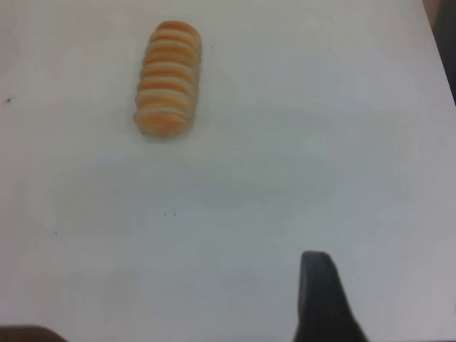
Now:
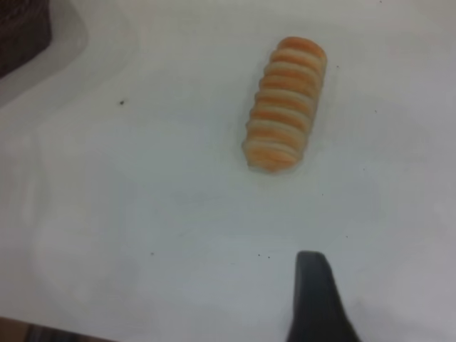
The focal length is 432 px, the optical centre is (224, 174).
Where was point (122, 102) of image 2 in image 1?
[9, 100]
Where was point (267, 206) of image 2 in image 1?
[167, 171]
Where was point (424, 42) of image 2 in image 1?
[281, 21]
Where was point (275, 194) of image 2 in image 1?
[173, 159]
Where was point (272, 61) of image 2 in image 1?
[152, 41]
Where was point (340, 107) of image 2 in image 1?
[220, 80]
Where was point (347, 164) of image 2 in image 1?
[233, 124]
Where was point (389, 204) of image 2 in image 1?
[274, 151]
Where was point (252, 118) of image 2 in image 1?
[140, 91]
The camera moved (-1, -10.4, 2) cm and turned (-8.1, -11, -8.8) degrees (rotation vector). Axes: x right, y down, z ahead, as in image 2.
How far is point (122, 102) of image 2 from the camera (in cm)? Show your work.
Match in image 1: (9, 100)
Lens distortion: small
Corrected for the turn = (9, 100) rotated by (8.1, 11, 8.8) degrees = (116, 18)
Shift in y = 18 - 102 = -84 px
Pixels from centre = 18 - 174 = -156 px
Depth = (focal length * move down - pixels from centre * move ahead) / shift = (432 * (-10.4) - (-156) * 2) / (-84) = (-4492.8 - (-312)) / (-84) = -4180.8 / (-84) = 49.8 cm
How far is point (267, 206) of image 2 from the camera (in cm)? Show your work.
Match in image 1: (167, 171)
Lens distortion: small
Corrected for the turn = (167, 171) rotated by (8.1, 11, 8.8) degrees = (256, 107)
Shift in y = 107 - 206 = -99 px
Pixels from centre = 107 - 174 = -67 px
Depth = (focal length * move down - pixels from centre * move ahead) / shift = (432 * (-10.4) - (-67) * 2) / (-99) = (-4492.8 - (-134)) / (-99) = -4358.8 / (-99) = 44.0 cm
